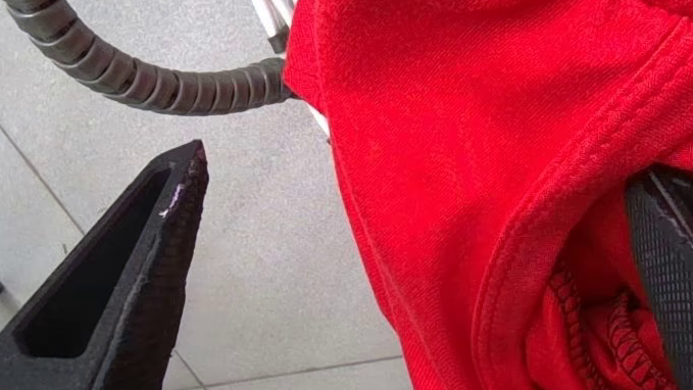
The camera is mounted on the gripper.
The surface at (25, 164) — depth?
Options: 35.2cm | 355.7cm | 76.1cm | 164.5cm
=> 76.1cm
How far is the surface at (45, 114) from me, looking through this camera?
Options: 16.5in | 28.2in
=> 28.2in
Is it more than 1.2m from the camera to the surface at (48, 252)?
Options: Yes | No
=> No
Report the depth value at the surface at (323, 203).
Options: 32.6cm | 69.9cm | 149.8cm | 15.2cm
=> 69.9cm
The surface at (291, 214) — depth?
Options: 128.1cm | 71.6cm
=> 71.6cm
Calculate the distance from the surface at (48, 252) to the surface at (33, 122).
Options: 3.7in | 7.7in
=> 7.7in
